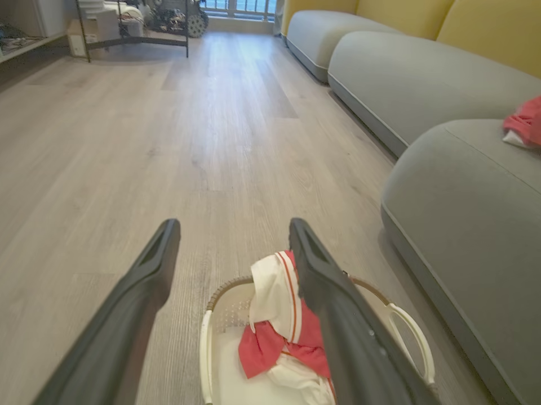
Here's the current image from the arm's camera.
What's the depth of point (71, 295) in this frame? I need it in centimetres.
53.4 cm

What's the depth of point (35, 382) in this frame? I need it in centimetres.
41.3 cm

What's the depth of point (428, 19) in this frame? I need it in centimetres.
168.3 cm

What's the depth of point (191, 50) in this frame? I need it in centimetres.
223.3 cm

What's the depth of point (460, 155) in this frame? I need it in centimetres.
53.0 cm

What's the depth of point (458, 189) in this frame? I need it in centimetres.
51.8 cm

